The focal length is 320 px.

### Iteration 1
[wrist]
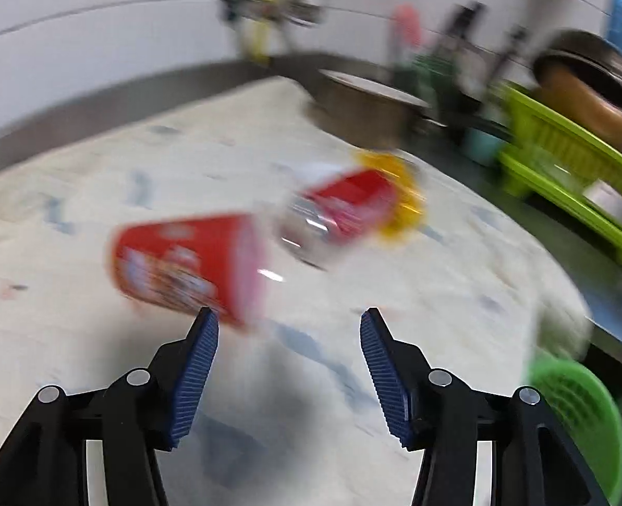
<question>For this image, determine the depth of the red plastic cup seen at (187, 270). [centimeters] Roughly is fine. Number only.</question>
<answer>19</answer>

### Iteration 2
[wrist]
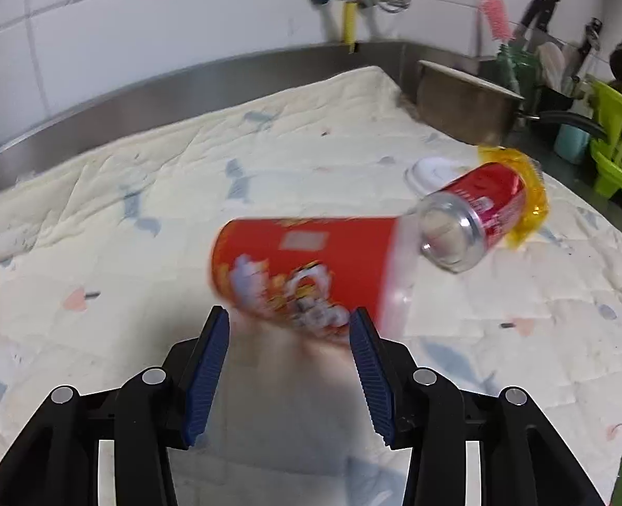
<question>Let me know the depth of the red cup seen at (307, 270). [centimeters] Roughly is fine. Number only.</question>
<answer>15</answer>

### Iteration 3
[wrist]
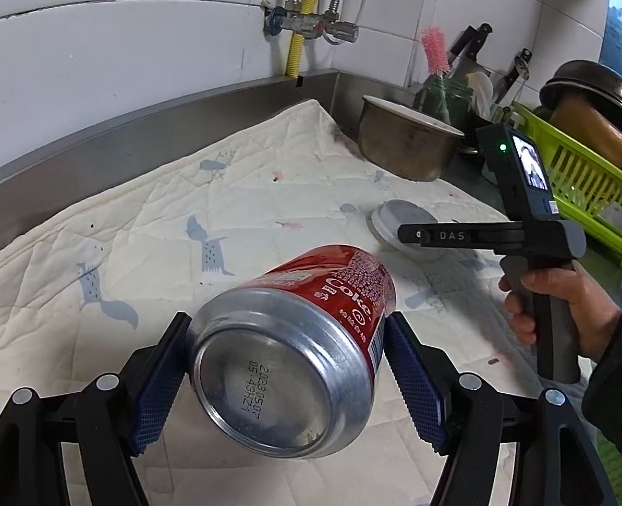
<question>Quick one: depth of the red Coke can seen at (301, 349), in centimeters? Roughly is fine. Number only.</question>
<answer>9</answer>
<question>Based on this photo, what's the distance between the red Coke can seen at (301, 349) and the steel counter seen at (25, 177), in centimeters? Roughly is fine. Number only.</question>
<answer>22</answer>
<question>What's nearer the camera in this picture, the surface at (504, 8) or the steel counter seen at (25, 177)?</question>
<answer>steel counter seen at (25, 177)</answer>
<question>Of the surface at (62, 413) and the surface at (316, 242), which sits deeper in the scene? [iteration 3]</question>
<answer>surface at (316, 242)</answer>
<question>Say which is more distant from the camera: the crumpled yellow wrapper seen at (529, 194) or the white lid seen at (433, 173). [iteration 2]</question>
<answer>white lid</answer>
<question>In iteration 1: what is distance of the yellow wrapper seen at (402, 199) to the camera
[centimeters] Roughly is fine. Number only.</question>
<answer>31</answer>
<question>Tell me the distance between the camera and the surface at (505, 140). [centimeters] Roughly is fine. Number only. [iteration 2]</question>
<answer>44</answer>
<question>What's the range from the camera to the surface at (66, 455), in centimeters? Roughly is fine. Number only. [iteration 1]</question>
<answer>5</answer>
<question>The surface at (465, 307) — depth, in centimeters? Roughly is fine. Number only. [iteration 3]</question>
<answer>29</answer>
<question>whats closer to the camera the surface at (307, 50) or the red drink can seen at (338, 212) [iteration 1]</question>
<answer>red drink can seen at (338, 212)</answer>
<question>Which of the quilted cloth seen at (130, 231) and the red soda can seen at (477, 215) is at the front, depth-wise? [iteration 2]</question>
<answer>red soda can</answer>
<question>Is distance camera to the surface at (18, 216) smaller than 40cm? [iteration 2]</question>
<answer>yes</answer>
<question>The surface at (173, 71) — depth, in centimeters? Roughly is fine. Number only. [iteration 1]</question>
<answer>36</answer>
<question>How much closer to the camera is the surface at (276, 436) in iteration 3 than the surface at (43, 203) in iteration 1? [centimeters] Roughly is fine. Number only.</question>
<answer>16</answer>
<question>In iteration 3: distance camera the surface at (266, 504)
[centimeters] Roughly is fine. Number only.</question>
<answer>14</answer>
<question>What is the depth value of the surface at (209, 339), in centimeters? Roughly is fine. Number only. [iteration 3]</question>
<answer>10</answer>
